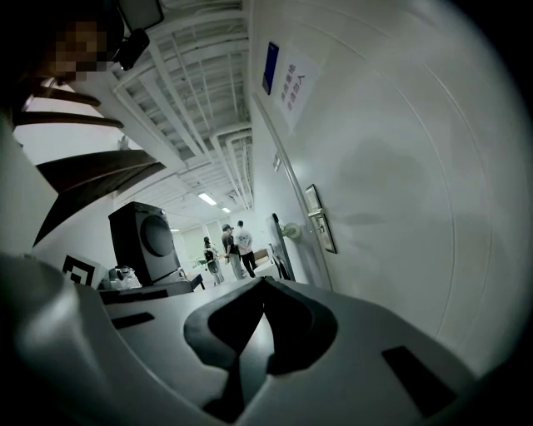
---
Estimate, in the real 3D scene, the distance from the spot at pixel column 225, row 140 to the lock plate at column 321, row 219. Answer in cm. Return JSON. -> {"value_cm": 155.8}
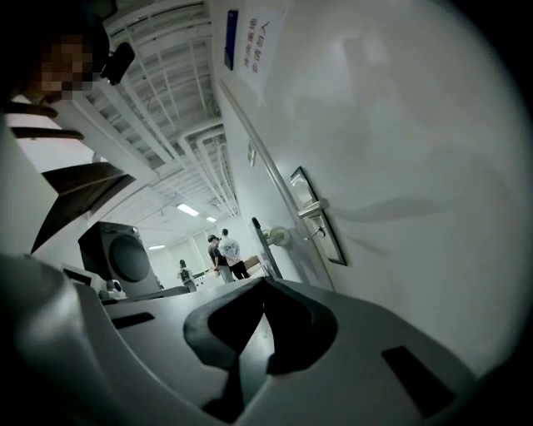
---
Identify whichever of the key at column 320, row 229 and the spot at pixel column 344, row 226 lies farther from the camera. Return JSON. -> {"value": "key at column 320, row 229"}
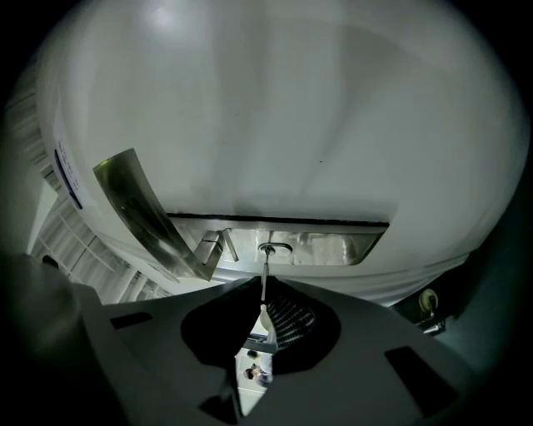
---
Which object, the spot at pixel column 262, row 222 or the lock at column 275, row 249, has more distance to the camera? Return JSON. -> {"value": "lock at column 275, row 249"}
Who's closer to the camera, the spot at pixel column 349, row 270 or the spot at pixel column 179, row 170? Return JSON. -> {"value": "spot at pixel column 179, row 170"}
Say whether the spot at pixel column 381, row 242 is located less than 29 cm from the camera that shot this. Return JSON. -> {"value": true}
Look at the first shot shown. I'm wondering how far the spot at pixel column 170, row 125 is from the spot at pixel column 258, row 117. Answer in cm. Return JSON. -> {"value_cm": 114.3}
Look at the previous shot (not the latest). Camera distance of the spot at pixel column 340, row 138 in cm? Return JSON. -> {"value_cm": 19.3}
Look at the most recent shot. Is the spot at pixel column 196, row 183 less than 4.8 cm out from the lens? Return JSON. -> {"value": false}
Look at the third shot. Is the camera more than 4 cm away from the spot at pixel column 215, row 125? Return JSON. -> {"value": true}
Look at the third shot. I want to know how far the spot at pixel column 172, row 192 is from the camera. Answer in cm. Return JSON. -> {"value_cm": 11.5}
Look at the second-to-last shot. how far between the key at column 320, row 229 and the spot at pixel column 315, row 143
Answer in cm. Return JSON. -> {"value_cm": 24.5}
